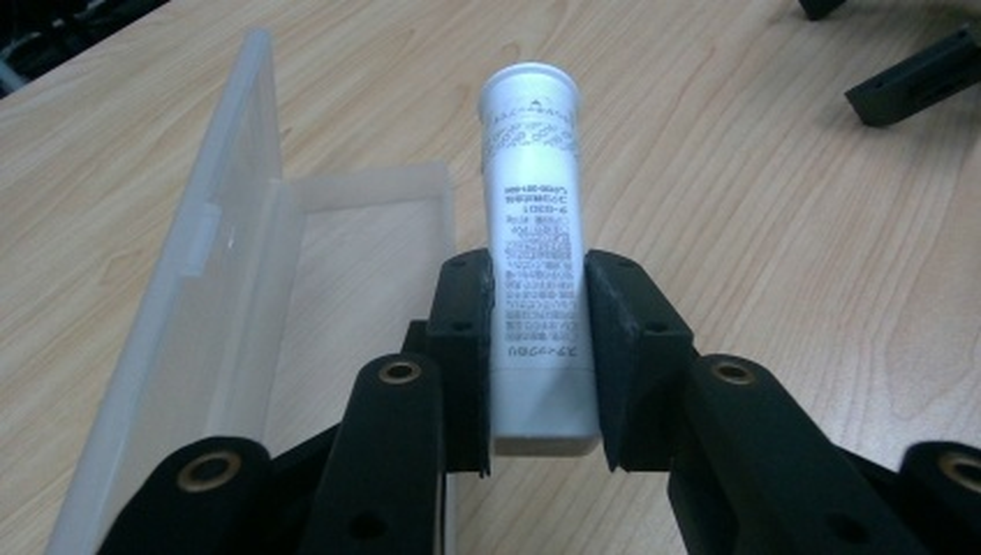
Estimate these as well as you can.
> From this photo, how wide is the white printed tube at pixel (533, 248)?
I'd say 0.7 in.
